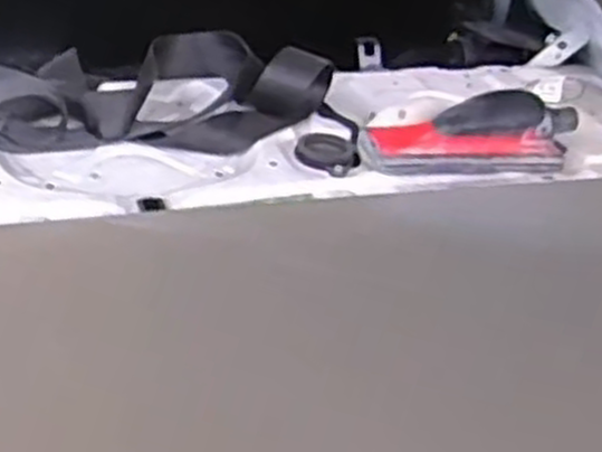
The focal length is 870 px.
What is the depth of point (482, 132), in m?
0.833
